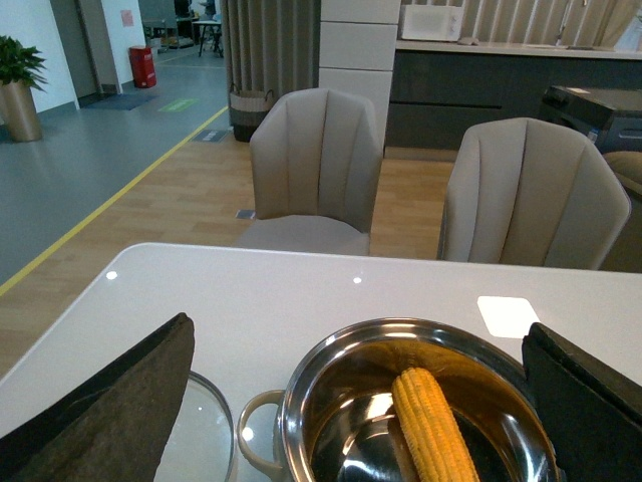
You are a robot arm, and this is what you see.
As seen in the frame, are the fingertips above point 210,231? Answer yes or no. No
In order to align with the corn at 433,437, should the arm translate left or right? right
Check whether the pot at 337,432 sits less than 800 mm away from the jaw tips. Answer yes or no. Yes
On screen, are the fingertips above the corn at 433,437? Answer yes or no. Yes
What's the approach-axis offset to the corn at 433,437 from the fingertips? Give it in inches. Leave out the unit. 6.0
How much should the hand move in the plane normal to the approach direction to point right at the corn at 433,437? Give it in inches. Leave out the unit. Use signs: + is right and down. 3.8, 10.4
